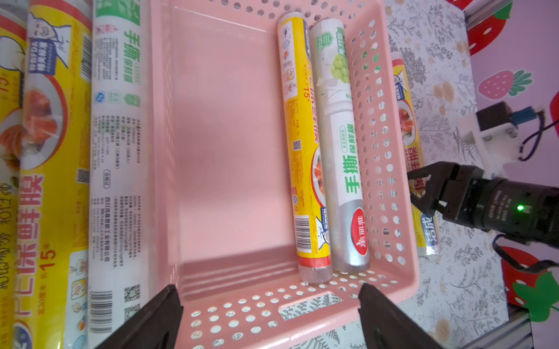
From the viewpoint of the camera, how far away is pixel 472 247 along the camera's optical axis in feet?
1.291

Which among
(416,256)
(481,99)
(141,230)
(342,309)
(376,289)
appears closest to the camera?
(376,289)

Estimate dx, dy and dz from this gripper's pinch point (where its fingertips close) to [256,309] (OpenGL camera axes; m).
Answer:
(-0.016, -0.065, -0.091)

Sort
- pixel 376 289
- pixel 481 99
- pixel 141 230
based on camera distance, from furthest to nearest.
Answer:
pixel 481 99 > pixel 141 230 > pixel 376 289

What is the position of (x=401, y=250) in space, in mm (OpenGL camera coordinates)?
(148, -77, -225)

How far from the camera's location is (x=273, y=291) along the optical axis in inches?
8.46

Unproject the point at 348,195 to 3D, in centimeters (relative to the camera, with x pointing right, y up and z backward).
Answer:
(9.2, -1.9, -24.2)

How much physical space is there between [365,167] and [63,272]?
31.3cm

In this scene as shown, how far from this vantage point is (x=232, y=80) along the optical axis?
242mm

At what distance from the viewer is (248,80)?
0.819 feet

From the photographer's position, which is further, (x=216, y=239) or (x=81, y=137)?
(x=216, y=239)

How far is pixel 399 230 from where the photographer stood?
0.228 metres

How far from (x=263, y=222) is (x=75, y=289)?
0.551ft

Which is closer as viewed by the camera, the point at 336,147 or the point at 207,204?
the point at 207,204

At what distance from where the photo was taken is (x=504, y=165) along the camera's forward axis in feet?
0.827

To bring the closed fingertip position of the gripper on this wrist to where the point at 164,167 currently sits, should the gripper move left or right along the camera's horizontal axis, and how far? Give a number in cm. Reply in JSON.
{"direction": "left", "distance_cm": 7.7}

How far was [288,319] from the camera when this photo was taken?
0.563ft

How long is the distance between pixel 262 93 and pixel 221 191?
0.129 meters

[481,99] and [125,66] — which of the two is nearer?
[125,66]

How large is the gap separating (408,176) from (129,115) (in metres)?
0.361

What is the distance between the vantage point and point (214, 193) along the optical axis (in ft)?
0.724

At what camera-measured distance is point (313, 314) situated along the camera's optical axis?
17.5 cm

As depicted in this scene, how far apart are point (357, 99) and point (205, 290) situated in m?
0.294

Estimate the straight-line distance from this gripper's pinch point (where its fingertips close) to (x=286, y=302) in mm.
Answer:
119

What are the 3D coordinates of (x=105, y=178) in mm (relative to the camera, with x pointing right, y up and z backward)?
(-129, 1, -150)

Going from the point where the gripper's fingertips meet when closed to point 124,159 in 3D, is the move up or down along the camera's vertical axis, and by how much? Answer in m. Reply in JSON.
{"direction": "up", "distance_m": 0.065}

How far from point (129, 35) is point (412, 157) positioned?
1.239 ft
